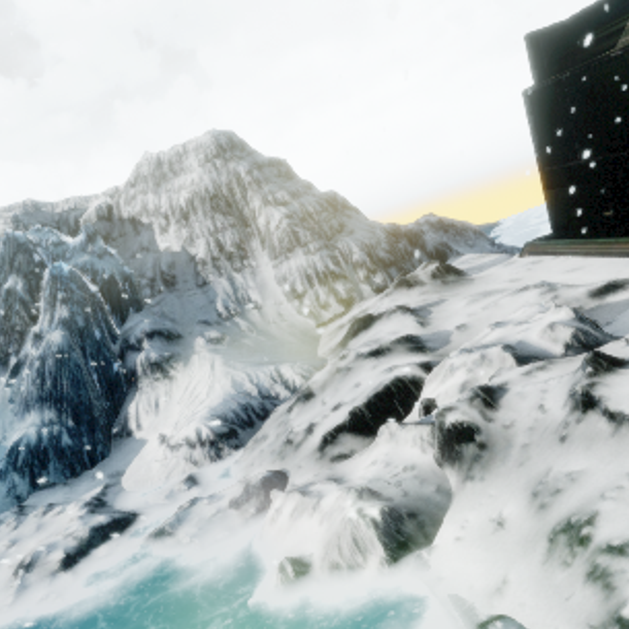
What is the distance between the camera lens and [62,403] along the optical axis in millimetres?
12625

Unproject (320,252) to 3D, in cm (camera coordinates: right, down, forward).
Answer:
(10, -128, 1533)

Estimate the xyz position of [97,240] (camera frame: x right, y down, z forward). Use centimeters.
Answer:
(-541, -173, 1665)

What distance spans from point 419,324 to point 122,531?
18.2 ft

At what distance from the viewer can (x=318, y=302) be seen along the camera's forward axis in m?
14.7

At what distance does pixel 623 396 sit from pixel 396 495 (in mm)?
2252

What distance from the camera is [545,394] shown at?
6451 millimetres

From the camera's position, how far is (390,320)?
11433 mm

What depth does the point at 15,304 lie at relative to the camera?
1504cm

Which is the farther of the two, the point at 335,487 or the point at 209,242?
the point at 209,242

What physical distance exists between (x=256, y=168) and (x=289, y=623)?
13.0 metres

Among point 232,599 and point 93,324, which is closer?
point 232,599

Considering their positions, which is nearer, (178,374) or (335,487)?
(335,487)

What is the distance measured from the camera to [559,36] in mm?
13331

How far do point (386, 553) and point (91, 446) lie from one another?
795cm

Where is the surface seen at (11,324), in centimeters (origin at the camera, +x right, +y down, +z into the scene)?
(-688, 30, 1479)

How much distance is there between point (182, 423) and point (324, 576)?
19.1ft

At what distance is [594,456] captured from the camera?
5436mm

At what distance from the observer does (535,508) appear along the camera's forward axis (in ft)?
17.8

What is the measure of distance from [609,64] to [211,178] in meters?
9.18

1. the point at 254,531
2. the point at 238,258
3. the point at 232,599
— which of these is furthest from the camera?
the point at 238,258

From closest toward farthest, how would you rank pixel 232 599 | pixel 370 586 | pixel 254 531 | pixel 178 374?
pixel 370 586
pixel 232 599
pixel 254 531
pixel 178 374

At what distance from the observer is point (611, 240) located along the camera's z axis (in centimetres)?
1113
